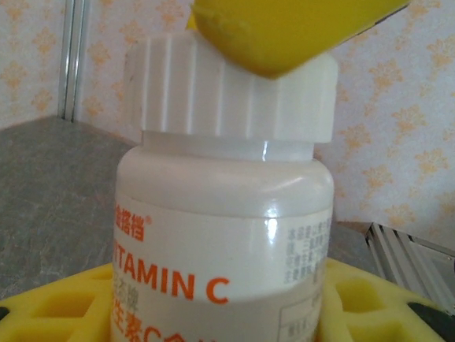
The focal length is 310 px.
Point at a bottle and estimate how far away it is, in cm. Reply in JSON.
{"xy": [221, 224], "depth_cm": 5.3}
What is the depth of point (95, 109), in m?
0.730
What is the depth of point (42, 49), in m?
0.619
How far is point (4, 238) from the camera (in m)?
0.355
